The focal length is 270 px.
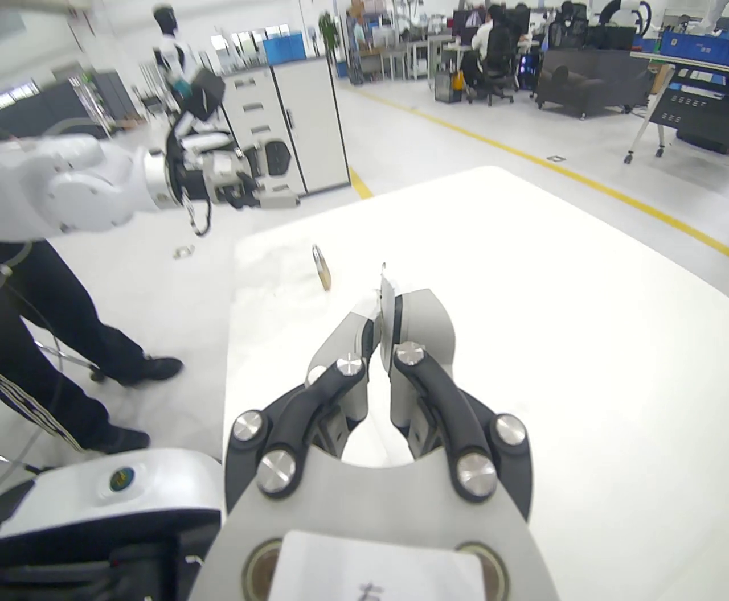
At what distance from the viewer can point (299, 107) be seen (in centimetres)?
190.8

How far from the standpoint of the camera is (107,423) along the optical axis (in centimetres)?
83.8

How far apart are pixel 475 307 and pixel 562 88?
170.63 inches

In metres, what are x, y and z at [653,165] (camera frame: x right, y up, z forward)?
(2.185, 0.984, 2.052)

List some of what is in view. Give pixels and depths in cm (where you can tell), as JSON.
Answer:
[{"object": "thin metal key", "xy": [383, 287]}, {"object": "padlock", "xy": [322, 266], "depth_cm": 40.6}]

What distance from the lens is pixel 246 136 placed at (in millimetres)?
1913

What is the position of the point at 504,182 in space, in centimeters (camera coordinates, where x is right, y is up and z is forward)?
(26.6, 22.2, 56.7)

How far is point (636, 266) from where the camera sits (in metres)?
0.35

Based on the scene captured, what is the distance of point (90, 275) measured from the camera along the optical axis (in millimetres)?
1717

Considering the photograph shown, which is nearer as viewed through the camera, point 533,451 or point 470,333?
point 533,451

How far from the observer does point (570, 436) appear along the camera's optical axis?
0.23 meters

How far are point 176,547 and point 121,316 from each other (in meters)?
1.43

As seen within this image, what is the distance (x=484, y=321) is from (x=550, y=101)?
4.53m

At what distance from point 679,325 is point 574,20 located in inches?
182.77

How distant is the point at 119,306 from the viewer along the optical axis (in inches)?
58.32

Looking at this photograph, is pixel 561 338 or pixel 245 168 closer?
pixel 561 338

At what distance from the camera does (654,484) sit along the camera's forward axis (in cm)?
19.2

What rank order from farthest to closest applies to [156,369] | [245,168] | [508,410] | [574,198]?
[574,198] > [156,369] > [245,168] > [508,410]
